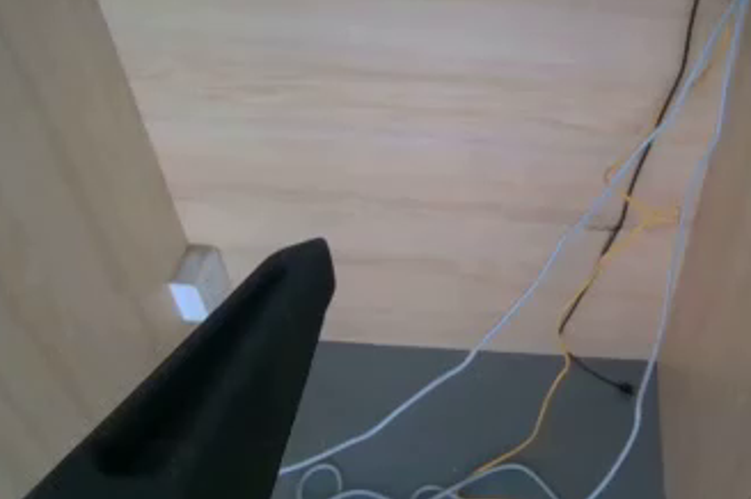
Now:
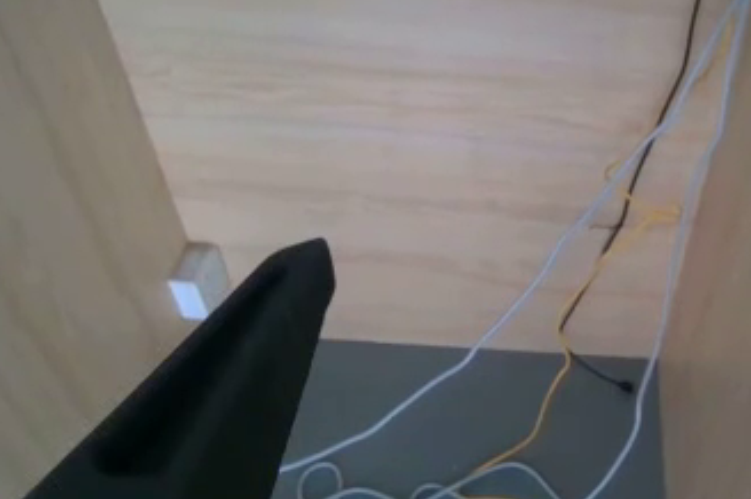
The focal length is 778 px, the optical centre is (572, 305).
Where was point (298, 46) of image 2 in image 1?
[298, 49]
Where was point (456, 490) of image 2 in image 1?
[456, 492]
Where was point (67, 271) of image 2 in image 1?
[68, 273]
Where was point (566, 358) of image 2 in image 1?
[566, 360]
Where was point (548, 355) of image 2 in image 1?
[547, 357]
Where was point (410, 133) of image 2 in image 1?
[410, 136]
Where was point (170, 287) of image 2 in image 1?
[171, 289]
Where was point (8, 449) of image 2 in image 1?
[8, 451]
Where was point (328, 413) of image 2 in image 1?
[327, 414]
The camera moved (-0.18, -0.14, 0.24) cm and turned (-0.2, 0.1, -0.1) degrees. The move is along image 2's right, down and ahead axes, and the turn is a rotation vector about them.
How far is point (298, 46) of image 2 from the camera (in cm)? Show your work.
Match in image 1: (298, 49)
Lens distortion: small
With the camera's turn undone = (298, 49) rotated by (0.2, -0.1, 0.1) degrees = (297, 45)
Disparity in x = 297 - 298 = -1 px, too small to triangulate
Depth by eye ≈ 89.7 cm
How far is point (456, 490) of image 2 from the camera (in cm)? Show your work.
Match in image 1: (456, 492)
Lens distortion: small
With the camera's turn undone = (456, 492) rotated by (0.2, -0.1, 0.1) degrees = (454, 489)
Disparity in x = 454 - 456 = -2 px, too small to triangulate
Depth by eye ≈ 111.4 cm
